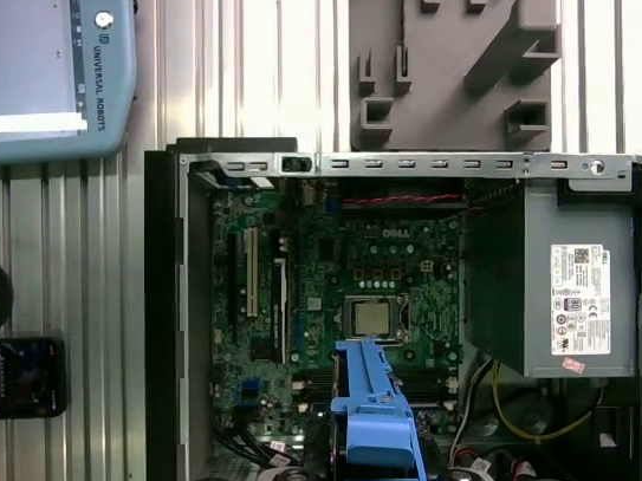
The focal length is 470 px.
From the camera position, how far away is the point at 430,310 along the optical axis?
1.506 feet

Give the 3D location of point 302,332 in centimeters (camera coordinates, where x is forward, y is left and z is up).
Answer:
(46.0, 1.8, -9.1)

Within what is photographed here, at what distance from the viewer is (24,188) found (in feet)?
1.605

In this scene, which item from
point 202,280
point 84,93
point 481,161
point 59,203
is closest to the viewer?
point 481,161

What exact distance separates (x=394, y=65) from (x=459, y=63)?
0.067 m

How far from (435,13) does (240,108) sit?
0.726ft

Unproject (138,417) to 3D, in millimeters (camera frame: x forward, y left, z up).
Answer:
(477, 186, -182)

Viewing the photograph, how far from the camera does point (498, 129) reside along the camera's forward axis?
0.474m

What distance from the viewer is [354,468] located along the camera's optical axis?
0.120 metres

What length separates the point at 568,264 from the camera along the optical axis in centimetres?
31.8

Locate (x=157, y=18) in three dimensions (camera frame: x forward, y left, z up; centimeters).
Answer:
(49.4, 16.7, 22.8)

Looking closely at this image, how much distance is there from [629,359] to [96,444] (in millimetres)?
493

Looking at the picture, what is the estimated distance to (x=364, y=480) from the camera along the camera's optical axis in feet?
0.381

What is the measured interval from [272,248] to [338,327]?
0.332 feet

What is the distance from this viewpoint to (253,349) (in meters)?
0.458

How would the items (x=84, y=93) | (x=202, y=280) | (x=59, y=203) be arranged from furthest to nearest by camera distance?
(x=59, y=203) → (x=84, y=93) → (x=202, y=280)

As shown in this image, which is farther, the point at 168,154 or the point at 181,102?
the point at 181,102

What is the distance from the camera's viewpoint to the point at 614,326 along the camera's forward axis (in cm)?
31.4

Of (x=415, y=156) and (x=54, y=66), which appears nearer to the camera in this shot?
(x=415, y=156)

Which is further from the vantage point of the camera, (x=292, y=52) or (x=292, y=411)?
(x=292, y=52)

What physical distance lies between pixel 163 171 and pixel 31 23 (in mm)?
281

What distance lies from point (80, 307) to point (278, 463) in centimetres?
25.8

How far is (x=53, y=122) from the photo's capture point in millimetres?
456
